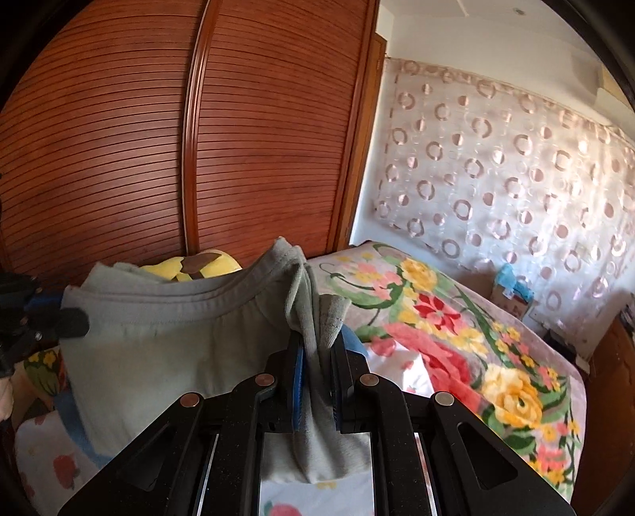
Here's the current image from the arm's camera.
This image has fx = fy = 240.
(1) I'd like to know the distance between the surface at [474, 217] and the surface at [483, 347]. Roughly is fine.
Solution: Just about 1075 millimetres.
(2) For this image, is the camera closer to the grey pants at pixel [167, 337] or not, when compared with the surface at [495, 357]? (yes/no)
Solution: Yes.
(3) From the viewpoint of this shot, is the floral bedspread at pixel [457, 337] under 1000 millimetres away? (yes/no)
Solution: Yes.
(4) Guess how far the surface at [480, 118] is from the lens. Roughly is fine.
Solution: 1139 millimetres or so.
(5) Distance of the grey pants at pixel [167, 337] relative to the surface at [495, 357]? Roughly is fine.
Solution: approx 956 millimetres
(6) Tell me how far it is between the floral bedspread at pixel [457, 337] and the surface at [440, 411]. Roughly is fine.
Solution: Around 841 millimetres.
